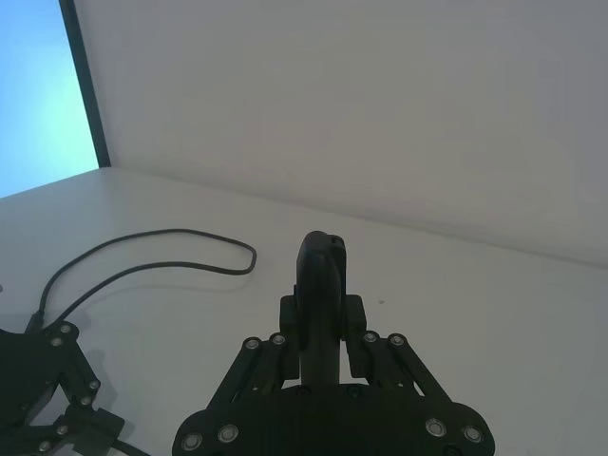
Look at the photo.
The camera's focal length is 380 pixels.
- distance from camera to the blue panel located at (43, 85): 72.1cm.
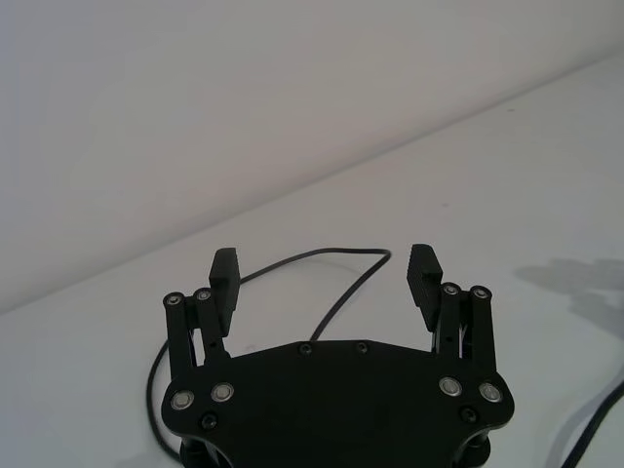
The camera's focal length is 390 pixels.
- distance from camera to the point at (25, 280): 43.2cm.
